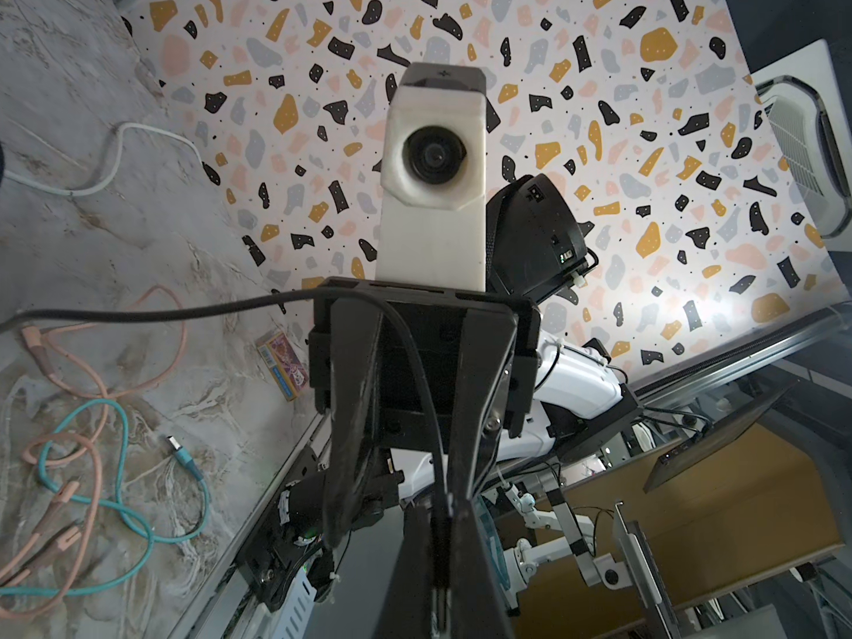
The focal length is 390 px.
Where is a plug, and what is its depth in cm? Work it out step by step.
Location: (183, 457)
Edge pixels: (166, 439), (203, 478)
Span in the image = sqrt((203 - 166)**2 + (478 - 439)**2) = 54 px
Actual span ~ 4.8 cm
Depth = focal length * actual span / span in the image = 390 * 4.8 / 54 = 34.7 cm
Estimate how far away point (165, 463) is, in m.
0.355
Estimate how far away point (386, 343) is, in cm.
16.2
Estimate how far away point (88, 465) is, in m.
0.297
